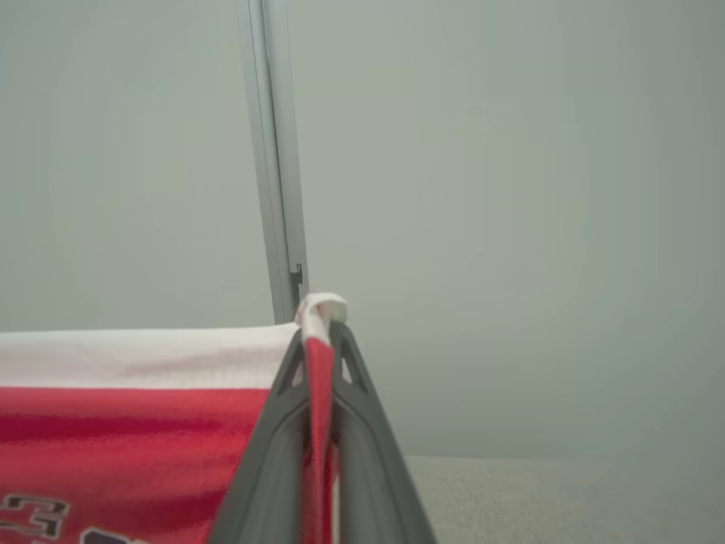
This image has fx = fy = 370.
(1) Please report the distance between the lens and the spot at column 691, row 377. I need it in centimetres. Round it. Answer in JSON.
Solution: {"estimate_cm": 63}
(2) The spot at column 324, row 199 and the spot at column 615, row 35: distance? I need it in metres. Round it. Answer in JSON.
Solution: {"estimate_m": 0.43}
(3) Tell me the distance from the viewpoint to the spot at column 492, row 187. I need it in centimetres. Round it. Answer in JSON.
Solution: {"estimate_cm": 58}
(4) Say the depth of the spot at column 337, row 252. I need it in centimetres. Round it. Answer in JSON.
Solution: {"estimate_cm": 61}
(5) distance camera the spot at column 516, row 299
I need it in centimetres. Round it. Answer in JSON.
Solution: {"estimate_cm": 61}
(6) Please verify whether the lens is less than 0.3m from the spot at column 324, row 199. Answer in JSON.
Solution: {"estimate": false}
